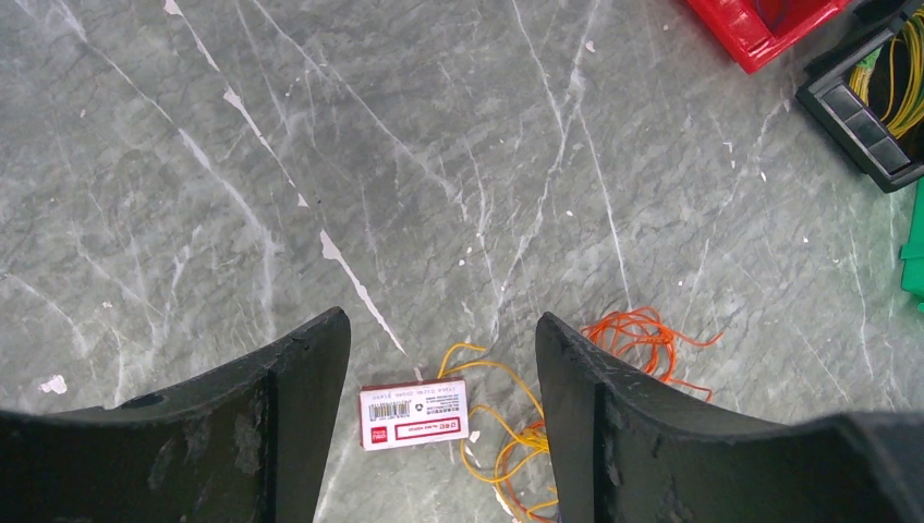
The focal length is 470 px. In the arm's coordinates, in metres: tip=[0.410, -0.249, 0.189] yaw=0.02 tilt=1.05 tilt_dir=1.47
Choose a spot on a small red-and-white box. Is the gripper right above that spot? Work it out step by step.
Small red-and-white box: pixel (412, 413)
Where the gripper would land: (397, 328)
Offset right in the picture ≈ 0.011 m
Offset up in the picture ≈ -0.055 m
Picture right, in the arm's axes = (cos(yaw), sin(yaw)) = (cos(0.02), sin(0.02)) = (1.000, 0.020)
Picture up, in the arm's axes = (-sin(yaw), cos(yaw)) = (-0.020, 1.000)
Move = offset right × picture right + offset up × picture up = 0.011 × (1.000, 0.020) + (-0.055) × (-0.020, 1.000) = (0.012, -0.055) m
Goal = tip + move = (0.410, -0.249) + (0.012, -0.055) = (0.422, -0.304) m
Distance to move = √(0.012² + (-0.055)²) = 0.056 m
Lined up (within 0.02 m)? 0.056 ≥ 0.02, so no
